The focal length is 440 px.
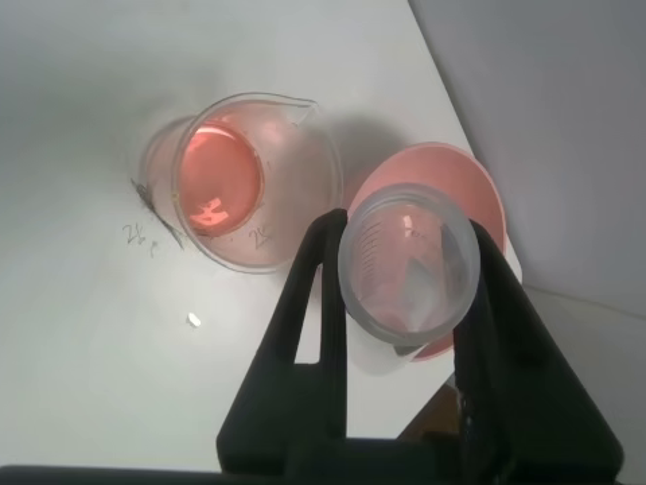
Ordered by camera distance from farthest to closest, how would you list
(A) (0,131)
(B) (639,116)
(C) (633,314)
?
(C) (633,314) → (B) (639,116) → (A) (0,131)

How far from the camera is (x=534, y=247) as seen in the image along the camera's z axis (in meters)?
0.416

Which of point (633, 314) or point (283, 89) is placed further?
point (633, 314)

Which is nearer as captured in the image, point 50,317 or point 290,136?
point 50,317

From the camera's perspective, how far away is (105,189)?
0.861ft

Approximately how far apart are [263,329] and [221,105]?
0.155m

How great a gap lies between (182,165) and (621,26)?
270 millimetres

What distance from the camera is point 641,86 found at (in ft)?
0.809

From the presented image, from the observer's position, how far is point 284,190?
0.313 metres

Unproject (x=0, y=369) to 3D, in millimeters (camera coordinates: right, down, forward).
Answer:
(-176, 70, 251)

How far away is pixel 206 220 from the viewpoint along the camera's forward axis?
289 millimetres

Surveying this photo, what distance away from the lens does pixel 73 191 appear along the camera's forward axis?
10.05 inches

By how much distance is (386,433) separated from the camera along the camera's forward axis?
0.391 m

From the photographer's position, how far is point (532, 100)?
1.025 ft

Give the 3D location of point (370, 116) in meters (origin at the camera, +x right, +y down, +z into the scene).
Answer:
(0.038, -0.098, 0.339)

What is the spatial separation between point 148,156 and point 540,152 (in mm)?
287

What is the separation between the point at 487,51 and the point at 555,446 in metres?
0.317

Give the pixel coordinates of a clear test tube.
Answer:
(409, 263)
